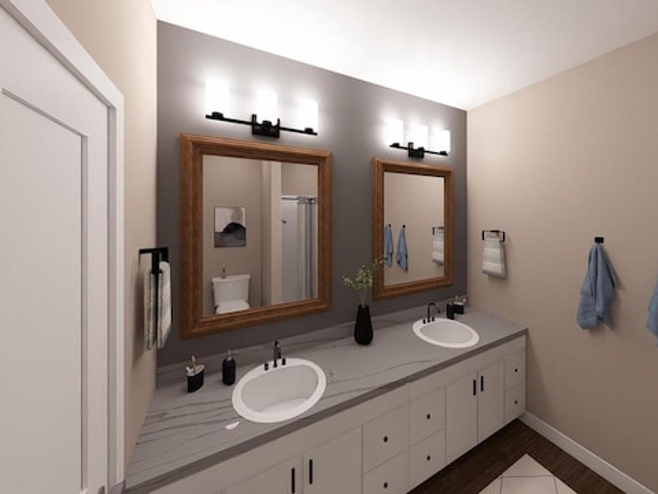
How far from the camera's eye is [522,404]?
2.10 meters

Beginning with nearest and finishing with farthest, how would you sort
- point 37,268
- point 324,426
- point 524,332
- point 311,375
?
1. point 37,268
2. point 324,426
3. point 311,375
4. point 524,332

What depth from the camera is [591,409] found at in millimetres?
1718

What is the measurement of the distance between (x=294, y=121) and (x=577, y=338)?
231 cm

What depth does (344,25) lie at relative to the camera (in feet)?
4.87

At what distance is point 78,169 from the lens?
2.53 feet

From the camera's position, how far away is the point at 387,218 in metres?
2.12

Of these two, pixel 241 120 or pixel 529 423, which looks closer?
pixel 241 120

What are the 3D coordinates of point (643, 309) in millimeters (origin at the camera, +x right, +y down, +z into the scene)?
(1762, 348, 1479)

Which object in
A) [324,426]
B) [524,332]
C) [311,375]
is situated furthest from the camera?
[524,332]

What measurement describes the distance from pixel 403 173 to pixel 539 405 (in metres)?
2.00

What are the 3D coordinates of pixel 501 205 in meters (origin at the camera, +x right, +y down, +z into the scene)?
(1.41, -0.34, 2.24)

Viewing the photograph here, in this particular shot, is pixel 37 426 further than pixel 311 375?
No

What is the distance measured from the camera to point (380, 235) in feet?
6.79

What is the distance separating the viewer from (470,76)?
191 cm

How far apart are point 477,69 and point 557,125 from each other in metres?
0.66

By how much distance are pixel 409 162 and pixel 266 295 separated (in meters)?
1.45

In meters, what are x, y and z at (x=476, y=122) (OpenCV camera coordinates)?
(1.29, -1.07, 2.39)

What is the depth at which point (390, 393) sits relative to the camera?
4.75 ft

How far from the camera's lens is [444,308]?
7.87 feet

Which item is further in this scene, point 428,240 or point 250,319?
point 428,240

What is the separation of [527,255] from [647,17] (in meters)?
1.43

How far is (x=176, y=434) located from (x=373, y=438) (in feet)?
2.86
